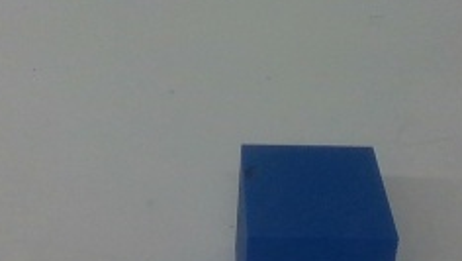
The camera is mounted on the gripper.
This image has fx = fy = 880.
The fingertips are 6.5 inches off the table.
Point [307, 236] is 2.1 inches above the table.
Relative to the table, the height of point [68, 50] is 0.0 inches.
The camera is 9.7 inches above the table.
